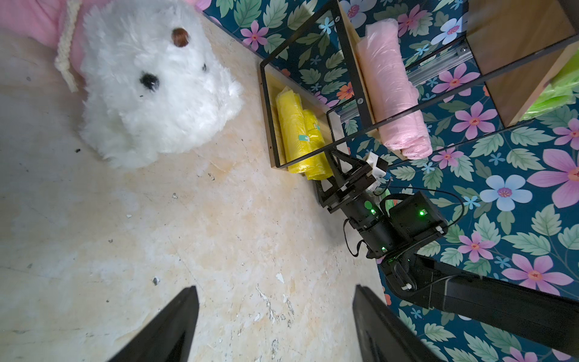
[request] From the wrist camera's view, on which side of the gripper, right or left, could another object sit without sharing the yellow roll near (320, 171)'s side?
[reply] left
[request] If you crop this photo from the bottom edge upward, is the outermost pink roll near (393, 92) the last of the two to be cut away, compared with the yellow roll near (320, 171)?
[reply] yes
